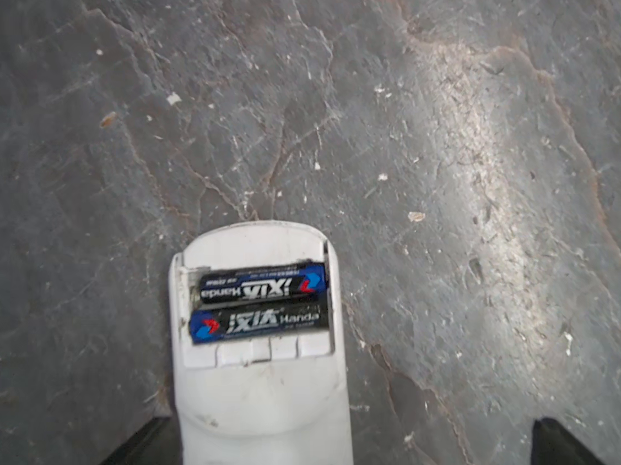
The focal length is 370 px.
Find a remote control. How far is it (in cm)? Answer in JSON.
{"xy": [269, 455], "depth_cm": 12.0}
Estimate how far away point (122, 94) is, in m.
0.139
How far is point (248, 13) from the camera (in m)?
0.143
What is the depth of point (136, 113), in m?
0.139
